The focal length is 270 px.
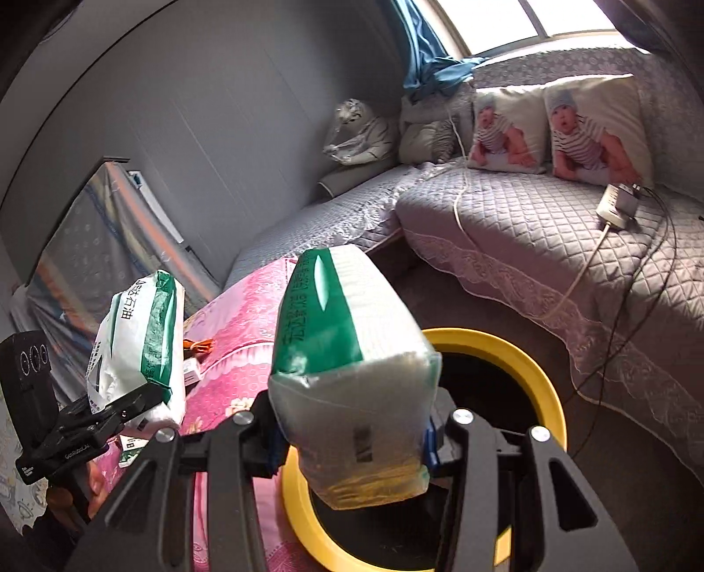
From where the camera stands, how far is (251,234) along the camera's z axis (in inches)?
77.60

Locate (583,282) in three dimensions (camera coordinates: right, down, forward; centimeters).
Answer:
(42.3, -3.0, 35.8)

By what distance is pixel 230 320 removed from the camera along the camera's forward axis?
1.760ft

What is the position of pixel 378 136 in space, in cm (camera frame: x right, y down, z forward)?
(18.9, -115.6, 166.4)

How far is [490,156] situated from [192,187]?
1954 millimetres

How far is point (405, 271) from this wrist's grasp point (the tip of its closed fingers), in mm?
1253

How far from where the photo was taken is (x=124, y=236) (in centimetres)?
120.3

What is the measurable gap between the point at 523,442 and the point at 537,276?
55.6 cm

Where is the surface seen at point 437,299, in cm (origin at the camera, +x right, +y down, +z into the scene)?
(37.2, 0.1, 114.3)

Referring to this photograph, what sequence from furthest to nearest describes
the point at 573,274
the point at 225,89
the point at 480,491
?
the point at 225,89, the point at 573,274, the point at 480,491

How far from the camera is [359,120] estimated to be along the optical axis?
1.561 metres

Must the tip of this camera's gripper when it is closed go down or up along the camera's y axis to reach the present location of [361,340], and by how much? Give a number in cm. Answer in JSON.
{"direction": "up", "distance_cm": 2.5}

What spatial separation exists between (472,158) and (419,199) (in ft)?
1.149

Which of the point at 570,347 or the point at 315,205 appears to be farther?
the point at 315,205

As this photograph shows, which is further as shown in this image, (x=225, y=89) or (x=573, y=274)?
(x=225, y=89)

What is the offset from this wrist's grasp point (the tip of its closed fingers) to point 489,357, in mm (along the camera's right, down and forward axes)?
(137, 22, 112)

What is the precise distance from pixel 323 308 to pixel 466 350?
0.219 meters

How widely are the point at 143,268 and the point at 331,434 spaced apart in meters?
1.825

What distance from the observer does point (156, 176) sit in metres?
1.517

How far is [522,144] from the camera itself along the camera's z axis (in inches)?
27.84

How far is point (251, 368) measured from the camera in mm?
378

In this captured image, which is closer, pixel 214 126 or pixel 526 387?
pixel 526 387

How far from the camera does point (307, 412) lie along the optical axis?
7.2 centimetres

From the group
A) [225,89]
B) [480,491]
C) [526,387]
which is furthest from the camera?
[225,89]

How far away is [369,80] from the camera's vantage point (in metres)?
1.663

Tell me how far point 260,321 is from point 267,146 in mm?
1770

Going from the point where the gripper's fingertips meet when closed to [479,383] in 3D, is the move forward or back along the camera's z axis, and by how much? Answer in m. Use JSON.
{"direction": "forward", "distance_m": 0.130}
